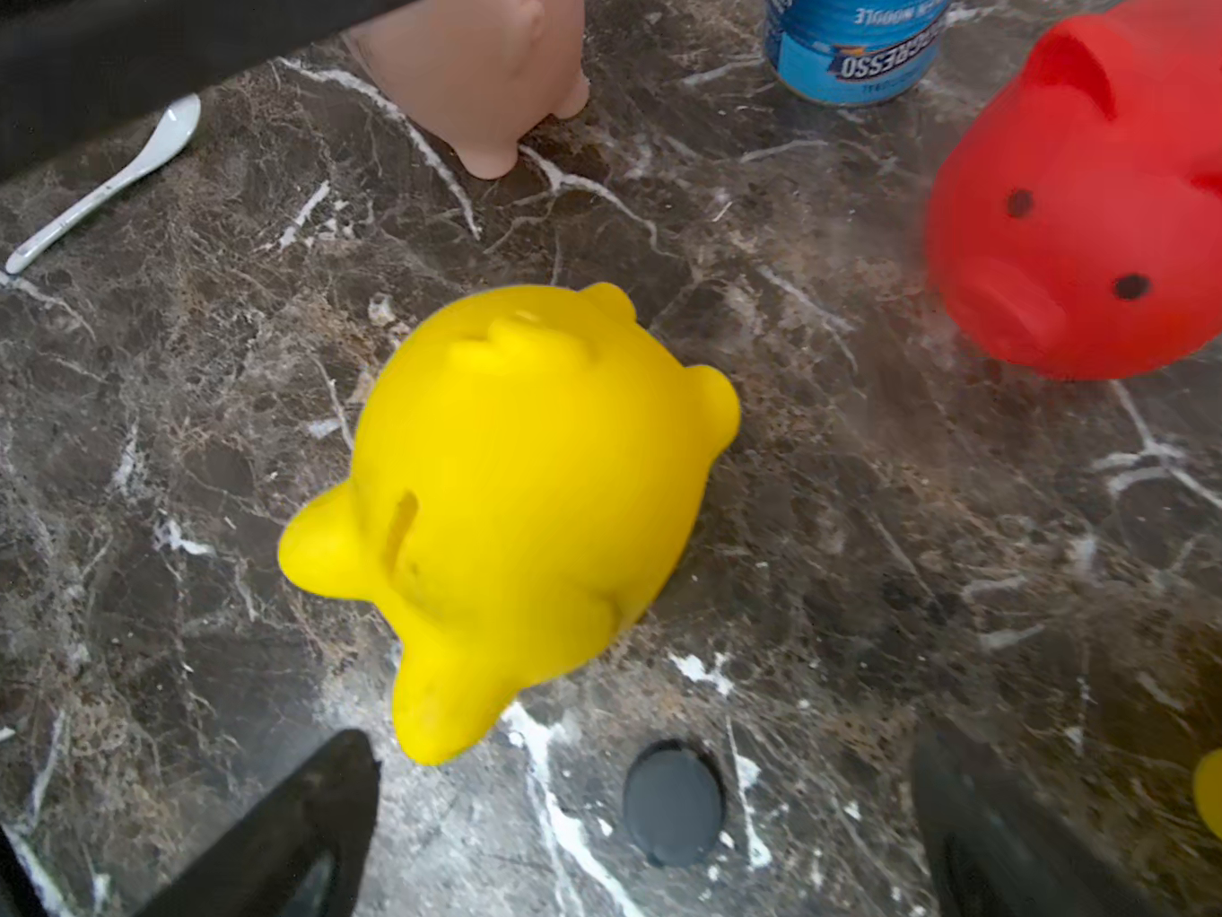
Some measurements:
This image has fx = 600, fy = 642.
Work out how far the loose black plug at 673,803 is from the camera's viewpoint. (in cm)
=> 20.4 cm
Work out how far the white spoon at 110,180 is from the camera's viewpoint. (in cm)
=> 31.7 cm
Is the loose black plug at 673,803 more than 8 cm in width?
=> No
